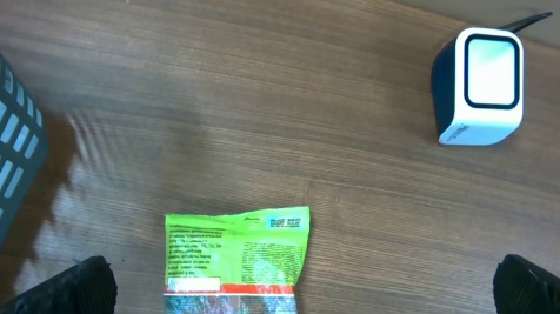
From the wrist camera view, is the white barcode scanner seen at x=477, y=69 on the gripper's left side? no
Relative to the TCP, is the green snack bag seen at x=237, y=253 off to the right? no
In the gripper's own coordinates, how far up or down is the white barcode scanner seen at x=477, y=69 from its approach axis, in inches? 1.7 down
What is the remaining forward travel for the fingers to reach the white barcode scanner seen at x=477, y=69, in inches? 13.8
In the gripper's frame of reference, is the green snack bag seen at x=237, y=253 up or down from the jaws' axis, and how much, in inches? 7.2 down
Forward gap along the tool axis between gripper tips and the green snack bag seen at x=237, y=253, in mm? 208
